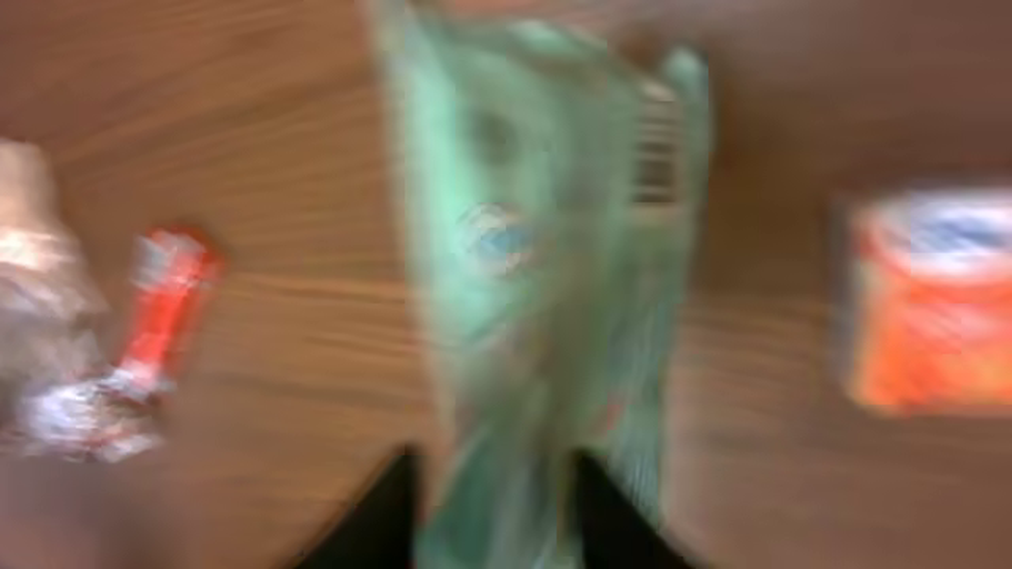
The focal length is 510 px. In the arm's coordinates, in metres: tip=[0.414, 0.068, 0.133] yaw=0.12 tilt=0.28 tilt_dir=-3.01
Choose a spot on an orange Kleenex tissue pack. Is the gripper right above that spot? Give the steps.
Orange Kleenex tissue pack: at (928, 237)
Where the gripper would land: (593, 232)
Gap right in the picture ≈ 0.106 m
Gap up in the picture ≈ 0.018 m
Picture right, in the arm's axes = (cos(yaw), sin(yaw)) = (cos(0.12), sin(0.12)) = (0.993, 0.120)
Picture up, in the arm's axes = (-sin(yaw), cos(yaw)) = (-0.120, 0.993)
Move = gap right × picture right + gap up × picture up = 0.106 × (0.993, 0.120) + 0.018 × (-0.120, 0.993) = (0.103, 0.031) m
New position = tip + move = (0.414, 0.068) + (0.103, 0.031) = (0.517, 0.099) m
Length of the move = √(0.103² + 0.031²) = 0.108 m
Lined up (within 0.02 m)? 0.108 ≥ 0.02, so no
